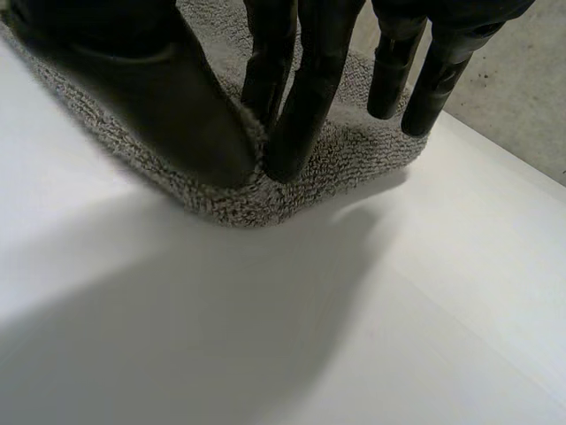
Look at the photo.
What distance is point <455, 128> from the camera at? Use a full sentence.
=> Looking through the camera, point <455, 128> is about 55.2 cm away.
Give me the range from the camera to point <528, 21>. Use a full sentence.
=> The z-distance from the camera to point <528, 21> is 52.1 cm.
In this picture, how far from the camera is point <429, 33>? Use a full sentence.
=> From where the picture was taken, point <429, 33> is about 59.6 cm away.
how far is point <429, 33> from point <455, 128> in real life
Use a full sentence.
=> In the real scene, point <455, 128> and point <429, 33> are separated by 18.3 cm, point to point.
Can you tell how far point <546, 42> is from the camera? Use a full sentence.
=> Relative to the camera, point <546, 42> sits at a depth of 51.6 cm.
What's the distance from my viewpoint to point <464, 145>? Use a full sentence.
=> Along the camera's viewing axis, point <464, 145> is 50.7 cm out.
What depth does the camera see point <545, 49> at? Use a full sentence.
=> The range from the camera to point <545, 49> is 51.9 cm.
